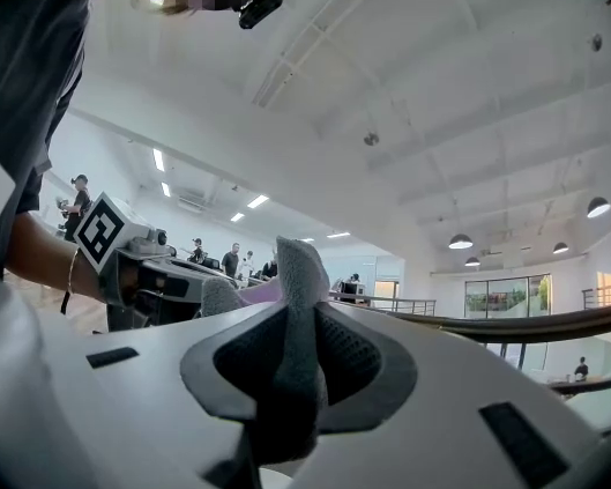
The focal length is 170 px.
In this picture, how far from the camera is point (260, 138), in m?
2.16
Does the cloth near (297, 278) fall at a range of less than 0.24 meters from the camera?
Yes
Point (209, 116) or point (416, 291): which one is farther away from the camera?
point (416, 291)
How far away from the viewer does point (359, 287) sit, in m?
3.97
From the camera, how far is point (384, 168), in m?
3.35
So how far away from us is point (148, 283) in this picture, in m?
0.14
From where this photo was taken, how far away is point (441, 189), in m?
3.35
